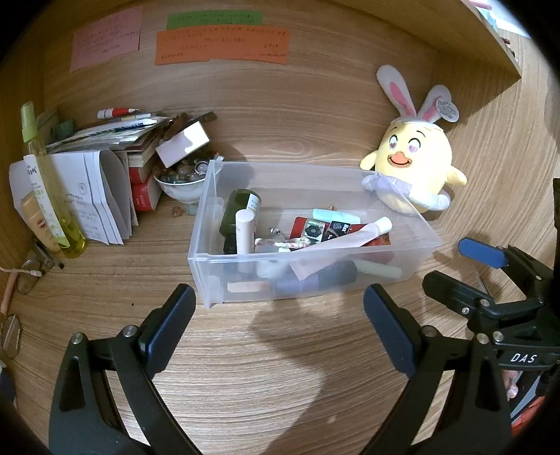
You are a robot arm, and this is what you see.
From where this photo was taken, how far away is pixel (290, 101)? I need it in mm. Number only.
316
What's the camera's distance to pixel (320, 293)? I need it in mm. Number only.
217
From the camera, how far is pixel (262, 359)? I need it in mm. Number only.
161
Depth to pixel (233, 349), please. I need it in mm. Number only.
165
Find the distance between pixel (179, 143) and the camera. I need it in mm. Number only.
252
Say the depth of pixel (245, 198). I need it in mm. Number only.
241
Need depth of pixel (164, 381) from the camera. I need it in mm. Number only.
128
